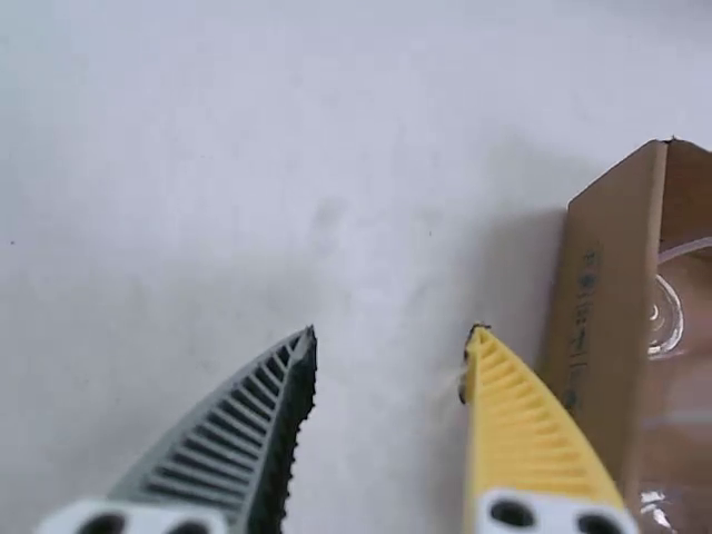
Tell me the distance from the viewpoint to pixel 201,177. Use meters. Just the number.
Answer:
0.195
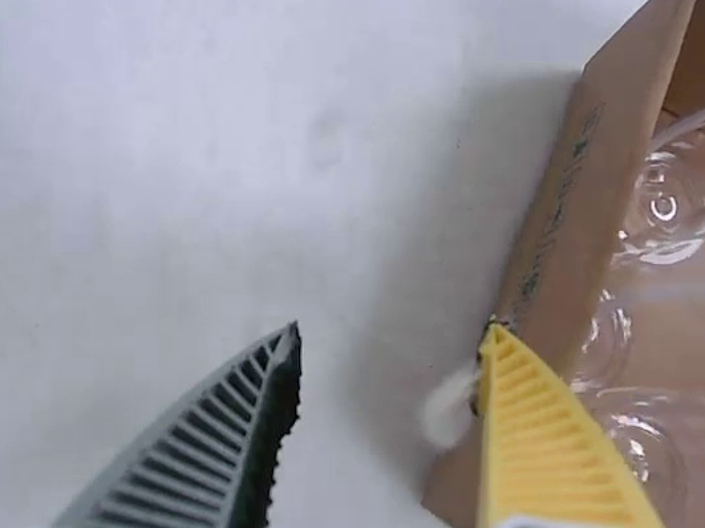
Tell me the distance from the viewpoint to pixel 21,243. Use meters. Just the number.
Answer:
0.167
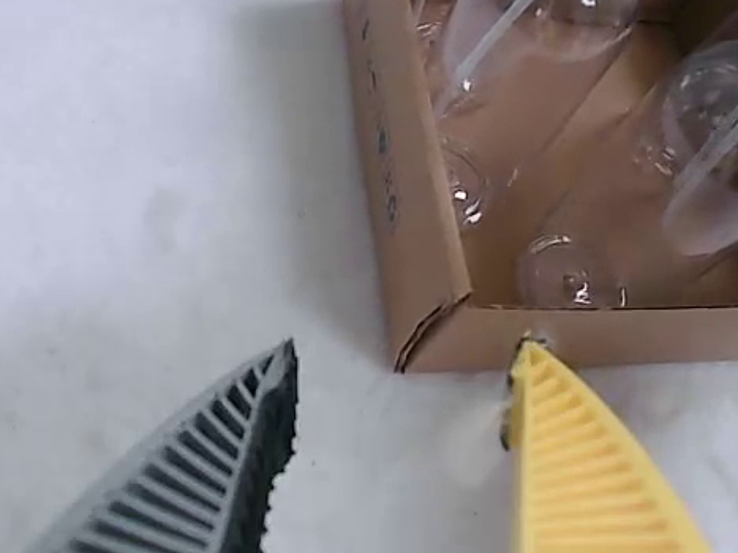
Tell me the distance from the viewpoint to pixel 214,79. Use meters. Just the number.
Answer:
0.247
